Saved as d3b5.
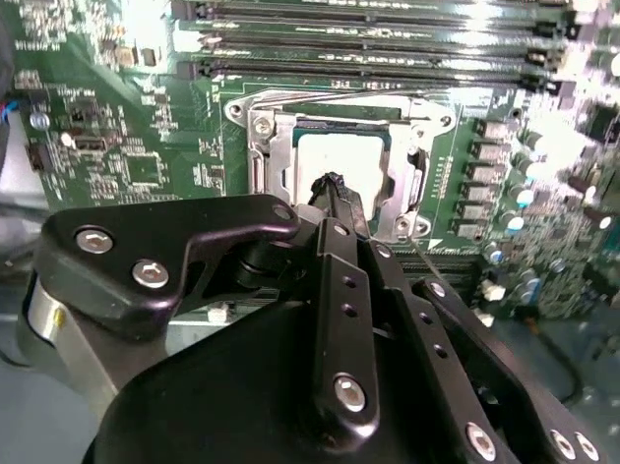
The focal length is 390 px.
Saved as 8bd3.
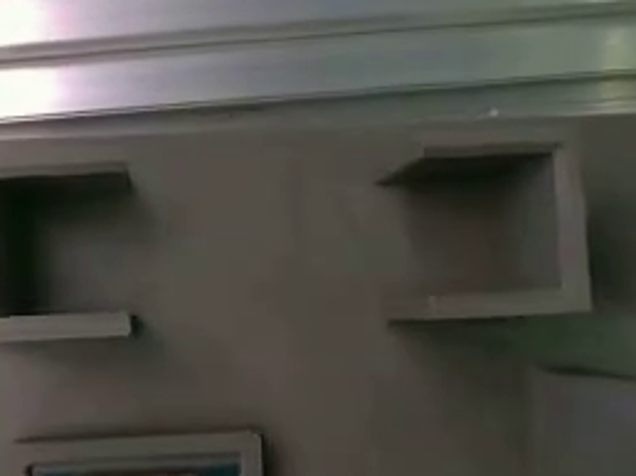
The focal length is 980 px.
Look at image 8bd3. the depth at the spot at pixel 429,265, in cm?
Close to 24.3 centimeters.
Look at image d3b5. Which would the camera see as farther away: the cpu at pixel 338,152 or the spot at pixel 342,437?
The cpu at pixel 338,152 lies farther out.
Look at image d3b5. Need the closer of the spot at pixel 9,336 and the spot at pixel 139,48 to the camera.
the spot at pixel 139,48
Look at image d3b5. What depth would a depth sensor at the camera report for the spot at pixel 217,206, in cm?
Somewhere near 10.5 centimeters.
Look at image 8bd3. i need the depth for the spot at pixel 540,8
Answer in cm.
Maybe 26.0 centimeters.
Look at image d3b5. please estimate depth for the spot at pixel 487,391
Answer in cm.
I'd estimate 10.3 centimeters.
